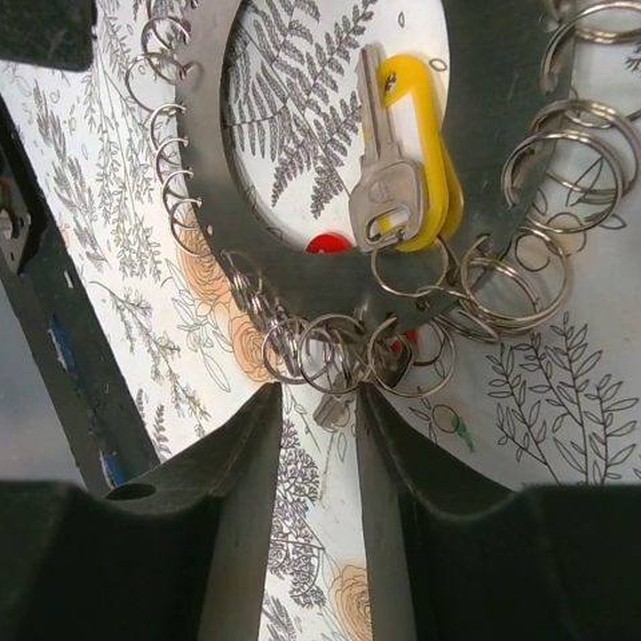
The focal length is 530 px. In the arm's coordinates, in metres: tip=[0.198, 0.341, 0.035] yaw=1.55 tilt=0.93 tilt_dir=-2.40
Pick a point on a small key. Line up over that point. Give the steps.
Small key: pixel (334, 407)
Spot straight below the gripper: (346, 382)
Offset right in the picture ≈ -0.012 m
Offset up in the picture ≈ -0.014 m
Picture right, in the arm's axes = (cos(yaw), sin(yaw)) = (cos(1.55), sin(1.55)) = (0.021, 1.000)
Picture up, in the arm's axes = (-sin(yaw), cos(yaw)) = (-1.000, 0.021)
Move = offset right × picture right + offset up × picture up = -0.012 × (0.021, 1.000) + (-0.014) × (-1.000, 0.021) = (0.014, -0.012) m
Target = tip + move = (0.198, 0.341) + (0.014, -0.012) = (0.212, 0.329) m
Length of the move = √(0.014² + (-0.012)²) = 0.018 m
Lined up to begin with (within 0.02 m)? 0.018 < 0.02, so yes
